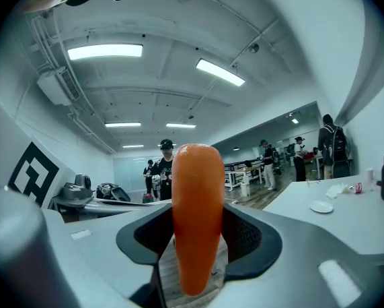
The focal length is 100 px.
Relative to the camera, the surface at (158,113) sits at a depth of 12.6 feet.
The nearer to the camera, of the surface at (141,73) and the surface at (136,105), is the surface at (141,73).
Of the two, the surface at (145,119) and the surface at (259,100), the farther is the surface at (145,119).
The direct distance between the surface at (158,113) and the surface at (136,105) works out to 3.2 feet.
Along the camera's viewing axis, the surface at (256,79) is 6.6 feet out.
From the viewpoint of this photo, the surface at (253,190) is 9.4 feet away.
A straight line from the surface at (141,73) to the surface at (259,100) would be 10.7 feet long.
The distance from the surface at (256,79) to the surface at (145,119) is 13.8 feet.
